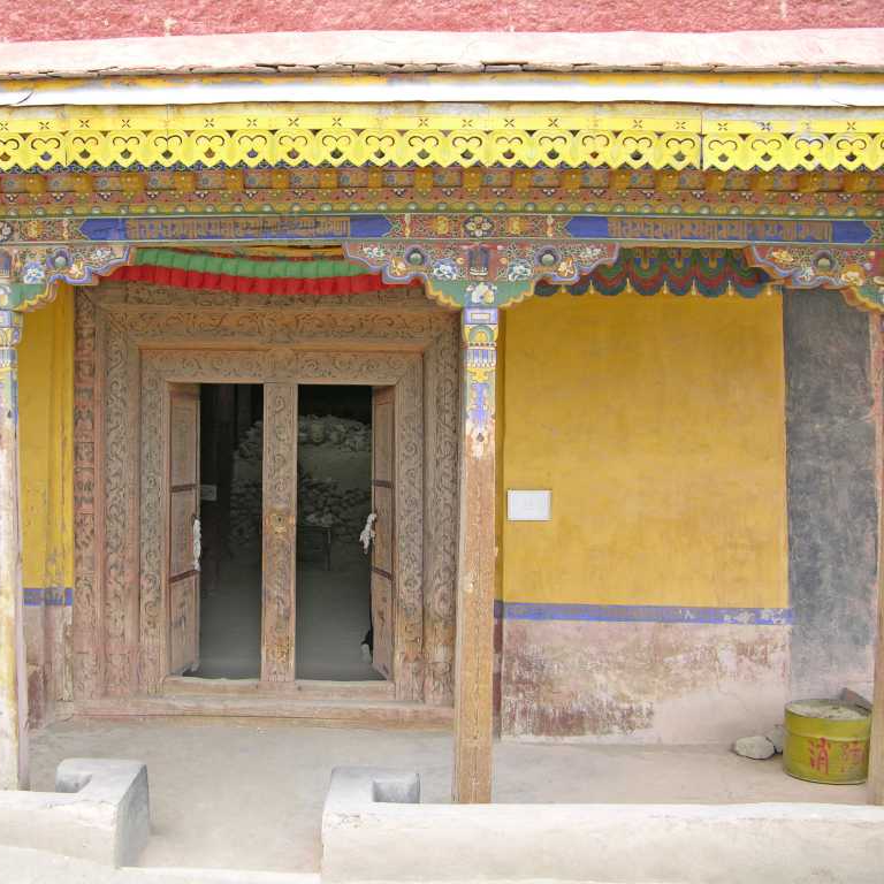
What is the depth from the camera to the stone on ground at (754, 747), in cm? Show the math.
Edge pixels: (732, 748), (776, 748)
Real span parallel to the image plane ≈ 25.1 cm
Span in the image = 776 − 732 = 44 px
Focal length ≈ 1080 px
Depth = focal length × real span ÷ span in the image = 1080 × 25.1 ÷ 44 = 616.1 cm
